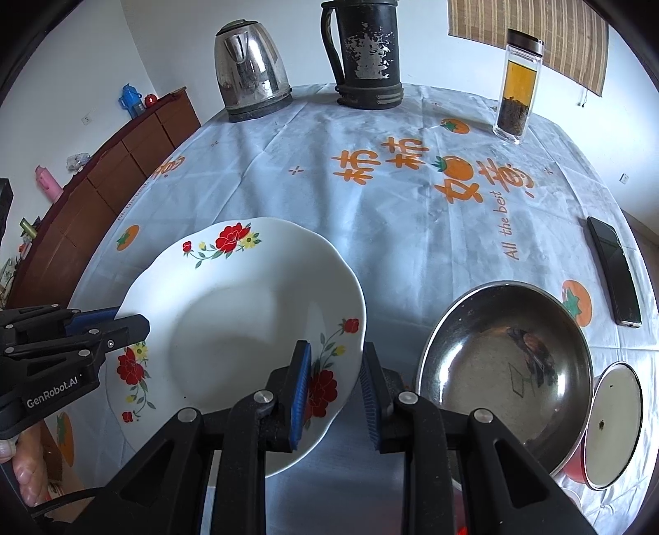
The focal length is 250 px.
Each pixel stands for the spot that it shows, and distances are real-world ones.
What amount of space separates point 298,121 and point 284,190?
0.723ft

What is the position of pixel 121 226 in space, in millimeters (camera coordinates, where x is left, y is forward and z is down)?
(380, 331, -103)

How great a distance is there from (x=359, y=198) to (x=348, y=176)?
44mm

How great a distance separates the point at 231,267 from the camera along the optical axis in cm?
17.9

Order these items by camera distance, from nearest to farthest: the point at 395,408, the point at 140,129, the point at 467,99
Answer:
the point at 395,408, the point at 467,99, the point at 140,129

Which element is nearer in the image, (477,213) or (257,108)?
(477,213)

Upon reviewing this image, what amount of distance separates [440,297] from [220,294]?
0.17 meters

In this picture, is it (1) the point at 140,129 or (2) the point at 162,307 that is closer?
(2) the point at 162,307

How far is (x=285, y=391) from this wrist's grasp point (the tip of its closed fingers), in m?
0.05

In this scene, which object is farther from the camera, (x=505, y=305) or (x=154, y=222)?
(x=154, y=222)

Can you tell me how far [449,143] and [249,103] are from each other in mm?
414

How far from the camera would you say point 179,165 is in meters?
0.40

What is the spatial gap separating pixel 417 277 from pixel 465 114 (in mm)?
422

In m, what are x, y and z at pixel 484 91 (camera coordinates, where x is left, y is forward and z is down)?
(-1.000, 1.066, -1.253)

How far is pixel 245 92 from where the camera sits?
1.344 ft

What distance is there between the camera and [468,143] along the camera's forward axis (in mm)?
312

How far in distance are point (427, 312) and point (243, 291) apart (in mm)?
142

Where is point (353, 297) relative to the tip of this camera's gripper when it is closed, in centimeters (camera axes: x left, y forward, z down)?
(-1.0, 0.2, -2.9)

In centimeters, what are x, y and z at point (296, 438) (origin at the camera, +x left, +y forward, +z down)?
(1.1, 6.9, 5.0)

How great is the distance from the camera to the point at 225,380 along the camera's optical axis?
14.1cm

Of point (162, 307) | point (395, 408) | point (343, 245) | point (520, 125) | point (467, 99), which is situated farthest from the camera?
point (467, 99)

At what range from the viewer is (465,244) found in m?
0.22

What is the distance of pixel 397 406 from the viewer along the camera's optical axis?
74 millimetres

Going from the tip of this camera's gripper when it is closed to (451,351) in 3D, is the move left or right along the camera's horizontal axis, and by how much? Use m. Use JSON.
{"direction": "right", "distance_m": 0.072}

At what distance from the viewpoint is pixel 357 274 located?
0.711 feet

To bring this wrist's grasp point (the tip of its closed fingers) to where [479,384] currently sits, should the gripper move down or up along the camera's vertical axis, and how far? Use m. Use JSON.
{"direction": "down", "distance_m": 0.030}

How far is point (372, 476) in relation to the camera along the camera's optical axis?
0.14 meters
